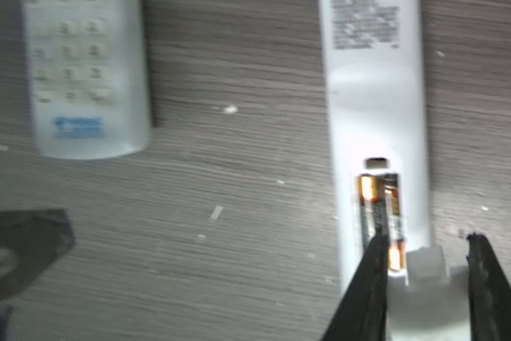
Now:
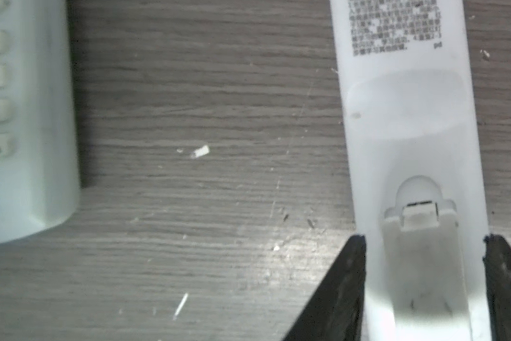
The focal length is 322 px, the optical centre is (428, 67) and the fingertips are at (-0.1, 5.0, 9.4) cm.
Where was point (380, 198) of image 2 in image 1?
[351, 155]
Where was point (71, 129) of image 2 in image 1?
[145, 87]
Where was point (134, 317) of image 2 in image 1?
[186, 217]
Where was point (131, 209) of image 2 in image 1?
[183, 145]
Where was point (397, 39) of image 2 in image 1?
[365, 40]
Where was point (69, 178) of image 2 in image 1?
[144, 120]
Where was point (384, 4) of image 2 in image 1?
[358, 13]
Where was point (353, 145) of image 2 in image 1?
[333, 114]
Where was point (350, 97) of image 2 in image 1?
[331, 79]
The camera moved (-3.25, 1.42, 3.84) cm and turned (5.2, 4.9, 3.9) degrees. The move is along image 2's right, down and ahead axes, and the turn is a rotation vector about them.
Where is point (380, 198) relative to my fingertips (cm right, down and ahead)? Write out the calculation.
Same point in image 1: (351, 155)
Lens distortion: small
Corrected for the turn = (351, 155) rotated by (-5.2, -4.9, -3.9) degrees = (326, 196)
Parallax in x = 326 - 380 = -54 px
Pixels from centre = 326 - 428 = -102 px
Depth = (focal length * move right - pixels from centre * move ahead) / parallax = (322 * (-3.25) - (-102) * 3.84) / (-54) = (-1046.5 - (-391.68)) / (-54) = -654.82 / (-54) = 12.1 cm
Right of the camera ≈ -1.8 cm
Down from the camera ≈ 4.7 cm
From the fingertips = (right, down, depth) - fingertips = (-1.8, 4.7, 12.1) - (-0.1, 5.0, 9.4) = (-1.7, -0.3, 2.7) cm
Between the fingers? no
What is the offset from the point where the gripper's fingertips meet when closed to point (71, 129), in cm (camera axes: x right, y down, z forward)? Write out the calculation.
Same point in image 1: (145, 87)
Lens distortion: small, but non-square pixels can throw off triangulation
Depth ≈ 11.9 cm
Right of the camera ≈ -13.3 cm
Down from the camera ≈ 2.1 cm
From the fingertips = (right, down, depth) - fingertips = (-13.3, 2.1, 11.9) - (-0.1, 5.0, 9.4) = (-13.2, -2.9, 2.5) cm
Between the fingers? no
